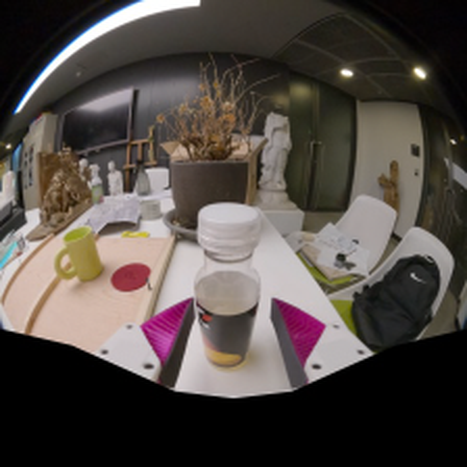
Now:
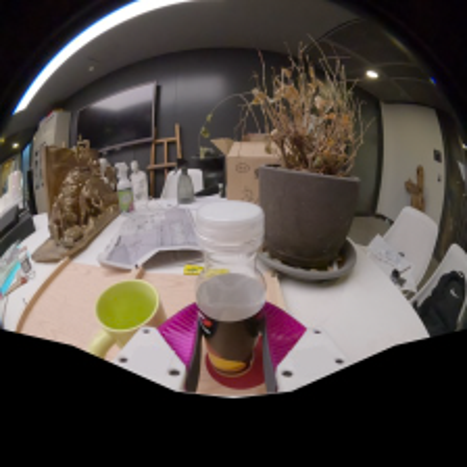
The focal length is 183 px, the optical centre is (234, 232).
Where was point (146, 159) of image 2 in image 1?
[123, 159]
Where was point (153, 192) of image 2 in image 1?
[128, 190]
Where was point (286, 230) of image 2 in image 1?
[181, 203]
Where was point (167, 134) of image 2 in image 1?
[141, 136]
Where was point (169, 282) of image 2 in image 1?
[111, 241]
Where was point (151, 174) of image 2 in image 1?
[126, 173]
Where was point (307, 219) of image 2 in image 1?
[191, 194]
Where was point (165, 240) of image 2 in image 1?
[117, 219]
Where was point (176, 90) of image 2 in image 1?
[151, 94]
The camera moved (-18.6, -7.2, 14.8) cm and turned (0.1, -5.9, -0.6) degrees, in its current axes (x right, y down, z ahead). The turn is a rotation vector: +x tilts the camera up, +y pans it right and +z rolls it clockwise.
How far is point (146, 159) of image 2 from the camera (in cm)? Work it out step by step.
Match in image 1: (123, 159)
Lens distortion: too large to triangulate
Depth by eye: about 212.2 cm
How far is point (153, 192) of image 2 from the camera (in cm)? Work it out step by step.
Match in image 1: (128, 190)
Lens distortion: too large to triangulate
Depth by eye: about 228.5 cm
